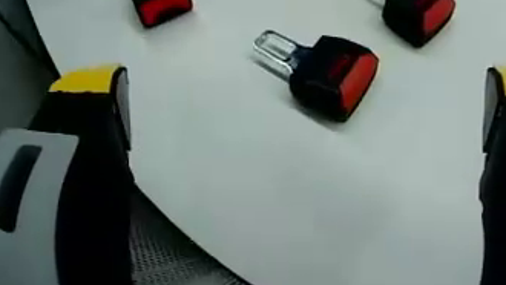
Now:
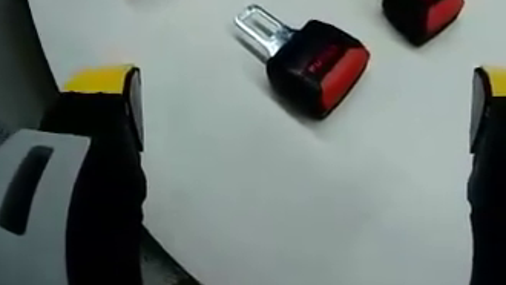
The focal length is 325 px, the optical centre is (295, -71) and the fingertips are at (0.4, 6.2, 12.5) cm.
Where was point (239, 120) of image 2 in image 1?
[267, 132]
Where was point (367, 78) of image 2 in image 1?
[378, 81]
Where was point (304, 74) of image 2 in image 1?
[323, 84]
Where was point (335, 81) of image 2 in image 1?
[351, 87]
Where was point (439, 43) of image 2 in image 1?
[438, 43]
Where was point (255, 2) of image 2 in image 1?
[269, 28]
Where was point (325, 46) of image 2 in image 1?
[339, 57]
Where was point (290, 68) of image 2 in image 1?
[309, 80]
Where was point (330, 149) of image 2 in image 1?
[353, 148]
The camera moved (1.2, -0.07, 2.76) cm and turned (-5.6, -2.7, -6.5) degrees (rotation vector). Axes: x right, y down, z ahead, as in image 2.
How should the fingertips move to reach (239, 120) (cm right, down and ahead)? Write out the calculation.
Match in image 1: (267, 132)
Lens distortion: too large to triangulate
Depth by eye: about 17.1 cm
Right of the camera: about -3.4 cm
Down from the camera: about 11.6 cm
From the fingertips = (right, down, depth) - fingertips = (-3.4, 11.6, 17.1) - (0.4, 6.2, 12.5) = (-3.8, 5.4, 4.6) cm
Between the fingers? no
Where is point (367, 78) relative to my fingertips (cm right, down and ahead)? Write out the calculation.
Match in image 1: (378, 81)
Lens distortion: too large to triangulate
Depth by eye: about 19.5 cm
Right of the camera: about 4.7 cm
Down from the camera: about 9.9 cm
From the fingertips = (right, down, depth) - fingertips = (4.7, 9.9, 19.5) - (0.4, 6.2, 12.5) = (4.3, 3.7, 7.0) cm
Between the fingers? no
